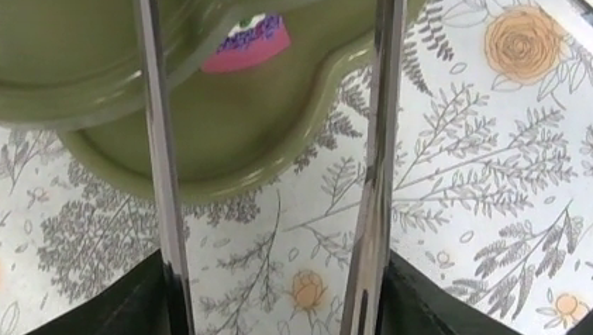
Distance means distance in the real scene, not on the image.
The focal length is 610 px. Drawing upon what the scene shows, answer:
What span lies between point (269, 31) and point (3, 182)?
6.74 inches

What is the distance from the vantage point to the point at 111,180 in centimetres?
32.0

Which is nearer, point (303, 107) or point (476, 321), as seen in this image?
point (476, 321)

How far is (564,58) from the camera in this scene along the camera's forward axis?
329 millimetres

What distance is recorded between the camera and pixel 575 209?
1.054 ft

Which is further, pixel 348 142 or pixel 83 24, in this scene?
pixel 348 142

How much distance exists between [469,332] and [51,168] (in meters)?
0.294

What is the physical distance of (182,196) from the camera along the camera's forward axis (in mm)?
317

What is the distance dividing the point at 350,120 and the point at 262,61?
56 millimetres

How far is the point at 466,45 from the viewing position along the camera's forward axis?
0.331 meters

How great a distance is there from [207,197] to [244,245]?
33mm

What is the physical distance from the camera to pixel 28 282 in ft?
1.079

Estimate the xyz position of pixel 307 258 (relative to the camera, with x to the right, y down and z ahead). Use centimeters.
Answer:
(0.6, 4.9, 32.4)

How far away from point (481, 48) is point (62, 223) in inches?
9.71

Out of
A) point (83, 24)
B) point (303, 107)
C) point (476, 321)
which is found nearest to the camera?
point (476, 321)

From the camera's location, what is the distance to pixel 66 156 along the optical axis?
33.5cm

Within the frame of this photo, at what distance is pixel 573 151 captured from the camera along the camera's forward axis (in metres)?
0.324

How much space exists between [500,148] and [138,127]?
19.3 cm

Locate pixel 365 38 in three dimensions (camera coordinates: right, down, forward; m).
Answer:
(0.035, -0.066, 0.319)

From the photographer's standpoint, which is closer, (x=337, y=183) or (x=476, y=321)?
(x=476, y=321)

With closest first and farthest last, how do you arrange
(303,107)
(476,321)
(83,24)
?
(476,321) → (83,24) → (303,107)

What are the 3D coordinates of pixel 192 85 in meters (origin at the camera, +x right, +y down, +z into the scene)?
(-0.057, -0.044, 0.330)

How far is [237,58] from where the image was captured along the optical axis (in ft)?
1.037
